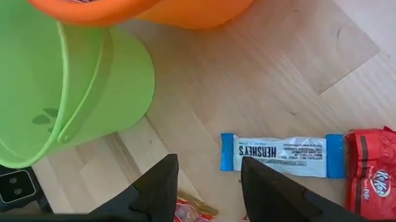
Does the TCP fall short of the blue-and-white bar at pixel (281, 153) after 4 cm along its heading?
Yes
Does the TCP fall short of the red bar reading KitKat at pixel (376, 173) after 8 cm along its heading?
No
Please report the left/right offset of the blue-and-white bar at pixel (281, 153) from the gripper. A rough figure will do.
Right by 6 cm
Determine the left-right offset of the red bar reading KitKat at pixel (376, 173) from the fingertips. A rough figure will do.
Right by 11 cm
